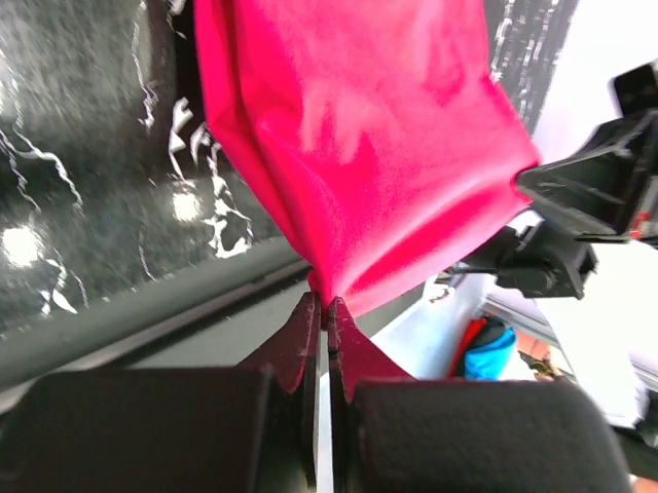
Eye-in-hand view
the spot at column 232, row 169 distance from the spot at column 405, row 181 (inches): 3
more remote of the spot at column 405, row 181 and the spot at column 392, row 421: spot at column 405, row 181
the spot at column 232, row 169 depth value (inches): 8
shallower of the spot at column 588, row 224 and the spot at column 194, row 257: spot at column 194, row 257
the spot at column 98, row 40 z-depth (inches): 5
